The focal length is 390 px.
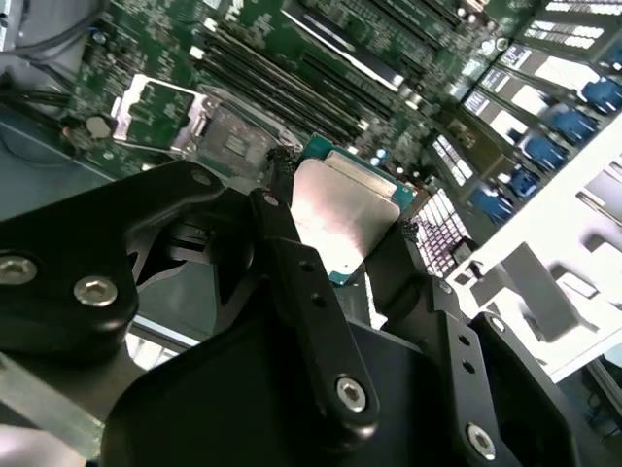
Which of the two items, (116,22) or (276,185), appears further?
(116,22)

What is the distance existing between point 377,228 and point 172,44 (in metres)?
0.26

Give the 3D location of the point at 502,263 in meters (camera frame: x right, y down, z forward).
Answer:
(0.200, 0.033, 0.397)

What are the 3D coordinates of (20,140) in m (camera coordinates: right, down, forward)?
(-0.256, -0.081, 0.338)

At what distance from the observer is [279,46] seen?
1.009 ft

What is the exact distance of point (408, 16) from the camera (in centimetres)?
29.2

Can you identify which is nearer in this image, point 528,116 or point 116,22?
point 528,116

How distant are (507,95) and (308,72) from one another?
170 millimetres

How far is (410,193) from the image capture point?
5.59 inches

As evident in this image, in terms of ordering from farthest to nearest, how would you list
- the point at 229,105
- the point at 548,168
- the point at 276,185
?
the point at 229,105 > the point at 548,168 > the point at 276,185

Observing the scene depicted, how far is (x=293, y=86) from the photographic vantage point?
32.2cm

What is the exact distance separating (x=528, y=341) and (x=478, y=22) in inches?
15.56

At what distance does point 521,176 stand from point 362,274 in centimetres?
18.2

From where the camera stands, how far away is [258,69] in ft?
1.03

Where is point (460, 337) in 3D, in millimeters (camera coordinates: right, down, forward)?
(37, 26, 94)

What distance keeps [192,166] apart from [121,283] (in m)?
0.05

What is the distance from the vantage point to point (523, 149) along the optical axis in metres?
0.23

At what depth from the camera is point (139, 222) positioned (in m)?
0.08

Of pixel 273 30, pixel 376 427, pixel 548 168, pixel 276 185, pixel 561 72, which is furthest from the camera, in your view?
pixel 273 30

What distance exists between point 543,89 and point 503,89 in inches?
3.77

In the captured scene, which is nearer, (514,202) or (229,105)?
(514,202)

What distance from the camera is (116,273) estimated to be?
0.07 metres

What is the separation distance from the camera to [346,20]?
0.971 ft
